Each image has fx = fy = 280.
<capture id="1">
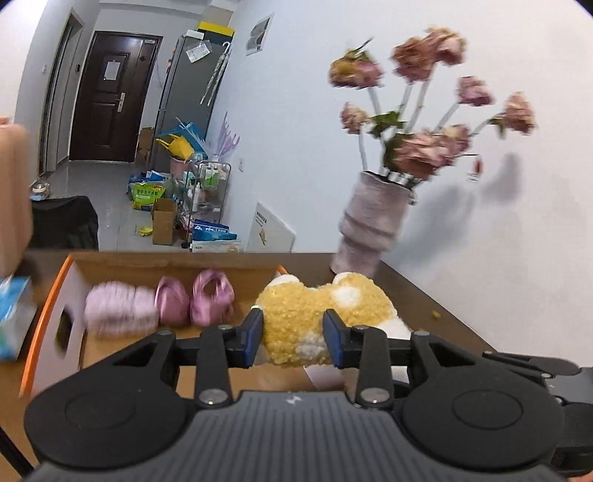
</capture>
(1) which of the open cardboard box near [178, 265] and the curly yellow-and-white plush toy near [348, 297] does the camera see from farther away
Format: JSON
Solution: {"value": "open cardboard box"}
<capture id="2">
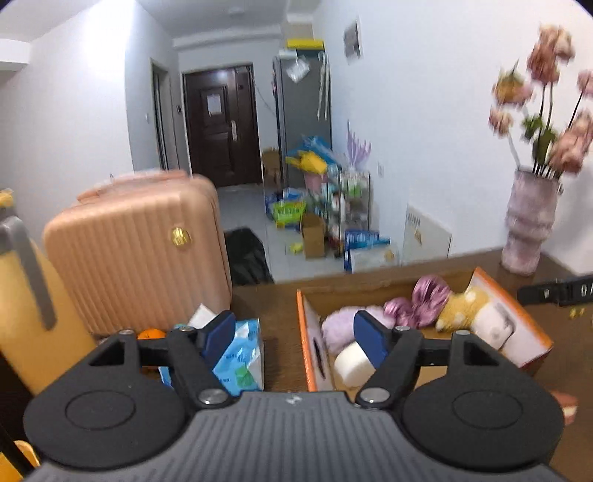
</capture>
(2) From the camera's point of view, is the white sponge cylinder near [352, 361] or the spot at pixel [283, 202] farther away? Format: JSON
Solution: {"value": "spot at pixel [283, 202]"}
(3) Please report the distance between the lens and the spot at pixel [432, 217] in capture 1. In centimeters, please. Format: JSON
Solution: {"value_cm": 66.5}
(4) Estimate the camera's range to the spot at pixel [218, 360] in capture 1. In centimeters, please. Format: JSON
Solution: {"value_cm": 7.7}
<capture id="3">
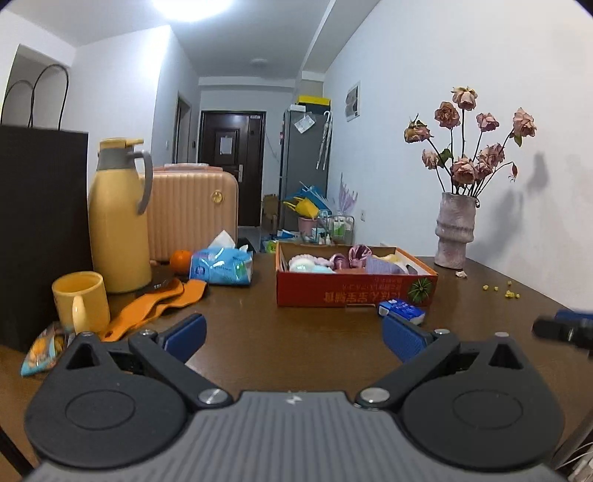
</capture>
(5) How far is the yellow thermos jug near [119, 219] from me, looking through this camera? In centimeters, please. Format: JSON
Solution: {"value_cm": 44.6}
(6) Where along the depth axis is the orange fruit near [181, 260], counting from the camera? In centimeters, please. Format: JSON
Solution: {"value_cm": 58.5}
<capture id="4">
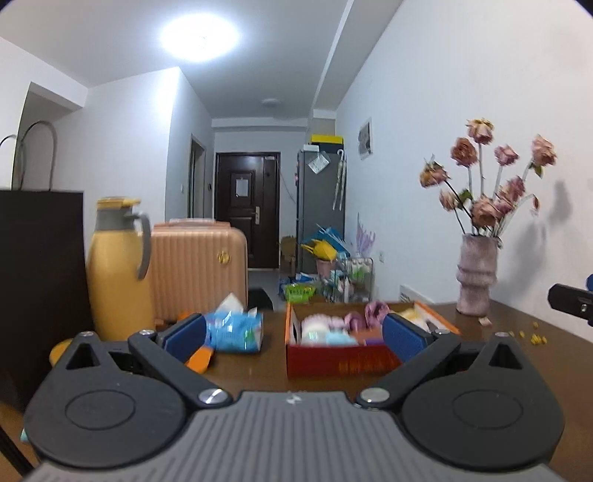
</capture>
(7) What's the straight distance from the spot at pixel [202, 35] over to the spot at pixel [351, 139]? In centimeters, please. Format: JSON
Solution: {"value_cm": 188.7}
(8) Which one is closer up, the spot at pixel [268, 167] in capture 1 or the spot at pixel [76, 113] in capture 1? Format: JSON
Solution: {"value": "spot at pixel [268, 167] in capture 1"}
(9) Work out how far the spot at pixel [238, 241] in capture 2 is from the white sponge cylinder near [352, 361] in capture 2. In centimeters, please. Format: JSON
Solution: {"value_cm": 85.1}
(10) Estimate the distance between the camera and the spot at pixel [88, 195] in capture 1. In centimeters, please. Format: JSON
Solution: {"value_cm": 228.0}
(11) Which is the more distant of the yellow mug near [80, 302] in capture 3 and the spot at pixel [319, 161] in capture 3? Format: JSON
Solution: {"value": "spot at pixel [319, 161] in capture 3"}
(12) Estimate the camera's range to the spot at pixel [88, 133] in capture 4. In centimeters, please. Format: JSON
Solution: {"value_cm": 237.2}
